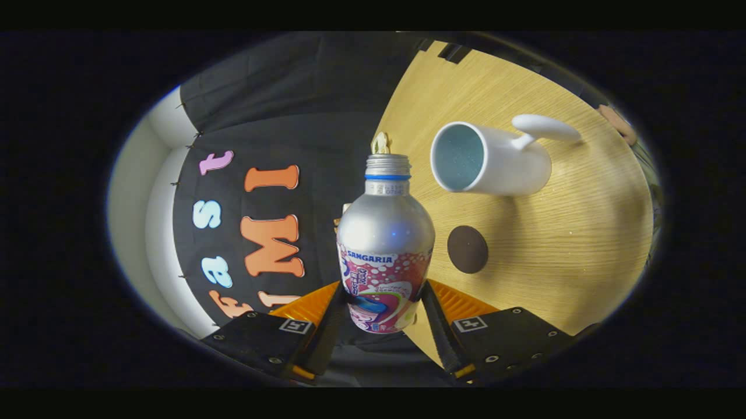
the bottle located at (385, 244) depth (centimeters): 9
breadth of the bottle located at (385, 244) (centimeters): 6
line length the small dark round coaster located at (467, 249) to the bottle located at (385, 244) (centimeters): 17
